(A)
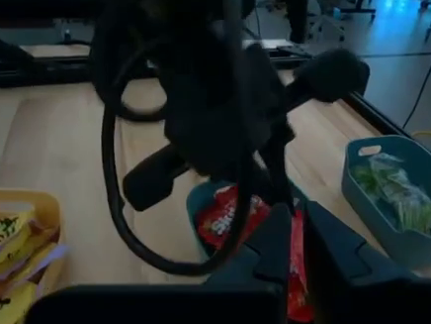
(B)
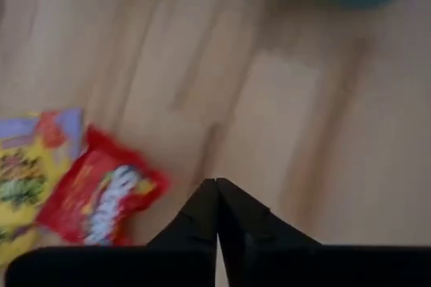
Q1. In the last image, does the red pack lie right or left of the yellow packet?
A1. Right

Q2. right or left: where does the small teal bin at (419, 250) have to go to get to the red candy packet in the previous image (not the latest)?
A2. Left

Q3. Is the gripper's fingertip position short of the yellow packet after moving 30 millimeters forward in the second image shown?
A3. Yes

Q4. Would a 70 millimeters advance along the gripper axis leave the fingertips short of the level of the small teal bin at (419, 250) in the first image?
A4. Yes

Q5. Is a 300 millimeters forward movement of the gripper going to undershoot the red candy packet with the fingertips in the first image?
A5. No

